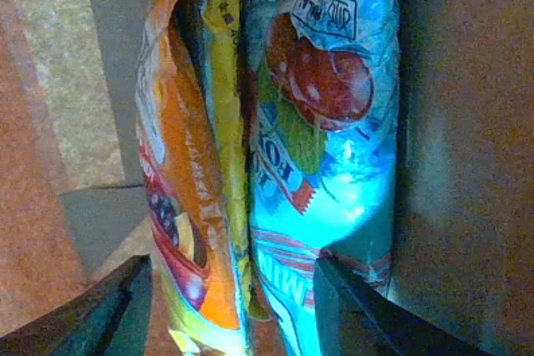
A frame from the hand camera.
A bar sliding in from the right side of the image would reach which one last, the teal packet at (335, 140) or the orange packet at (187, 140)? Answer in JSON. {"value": "the orange packet"}
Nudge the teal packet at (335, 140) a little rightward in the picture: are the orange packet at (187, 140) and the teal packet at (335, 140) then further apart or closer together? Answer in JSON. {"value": "further apart"}
